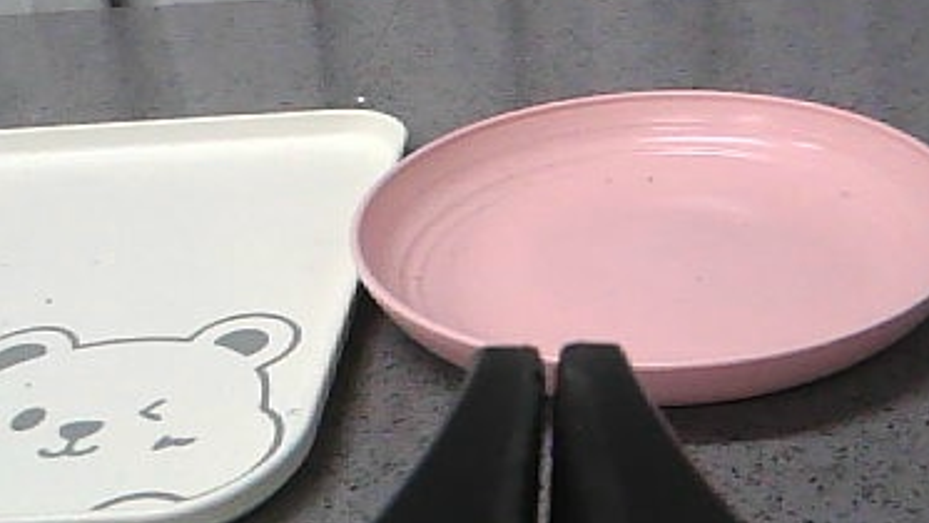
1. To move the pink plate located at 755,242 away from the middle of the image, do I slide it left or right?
Right.
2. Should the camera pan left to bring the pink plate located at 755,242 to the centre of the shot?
No.
